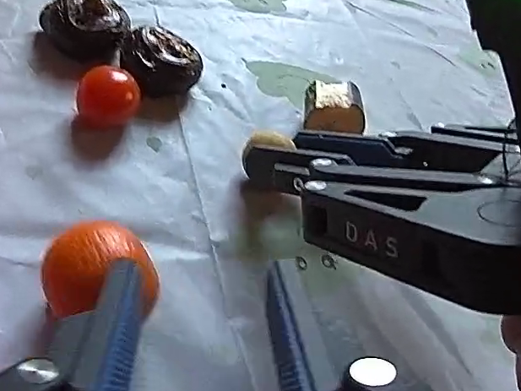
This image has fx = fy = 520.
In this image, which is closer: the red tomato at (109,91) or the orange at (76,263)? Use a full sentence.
Of the two, the red tomato at (109,91) and the orange at (76,263), the one nearest the camera is the orange.
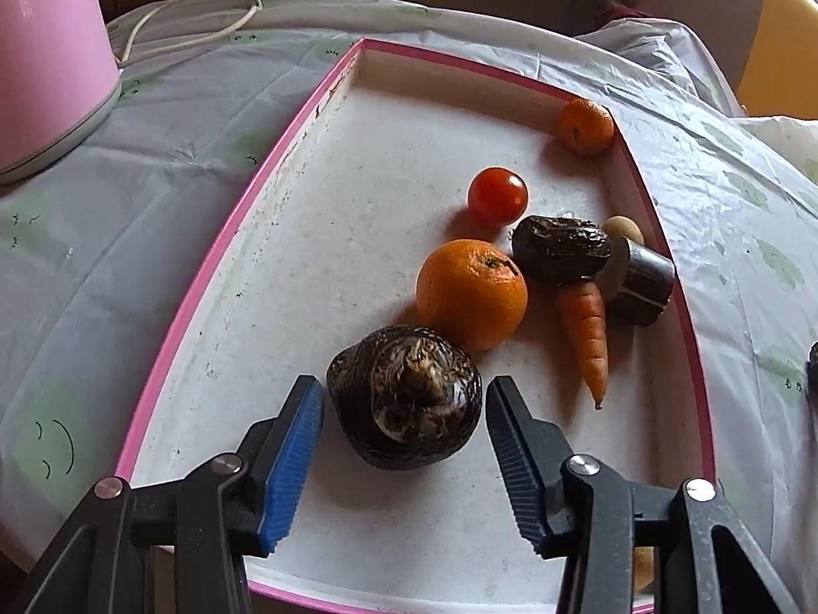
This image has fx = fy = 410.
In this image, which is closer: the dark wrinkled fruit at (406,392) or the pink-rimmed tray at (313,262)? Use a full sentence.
Of the two, the dark wrinkled fruit at (406,392) and the pink-rimmed tray at (313,262), the one nearest the camera is the dark wrinkled fruit.
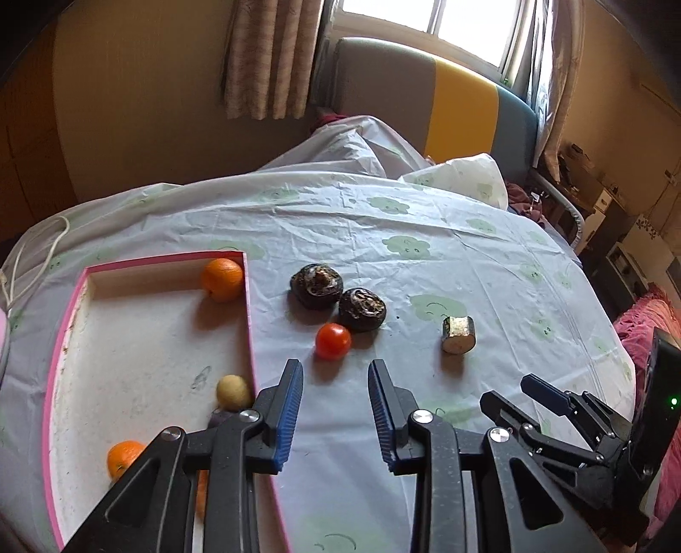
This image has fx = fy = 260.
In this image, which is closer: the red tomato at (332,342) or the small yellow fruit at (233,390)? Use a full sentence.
Of the two, the red tomato at (332,342) and the small yellow fruit at (233,390), the one nearest the camera is the small yellow fruit.
